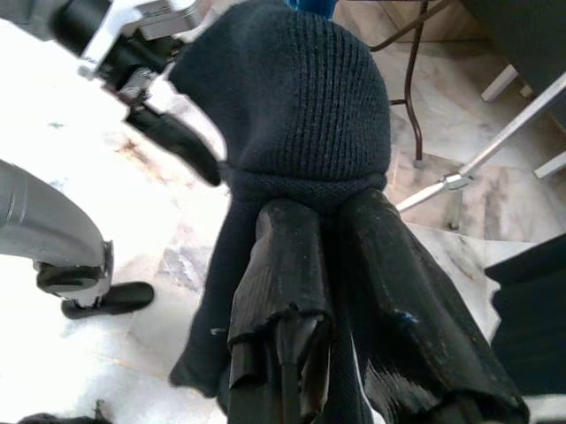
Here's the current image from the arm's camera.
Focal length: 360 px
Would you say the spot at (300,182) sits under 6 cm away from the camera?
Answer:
No
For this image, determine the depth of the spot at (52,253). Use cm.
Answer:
42 cm
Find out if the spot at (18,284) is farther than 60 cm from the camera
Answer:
Yes
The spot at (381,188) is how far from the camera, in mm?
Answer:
93 mm
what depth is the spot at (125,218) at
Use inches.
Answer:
35 in
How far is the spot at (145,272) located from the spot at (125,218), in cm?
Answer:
15 cm
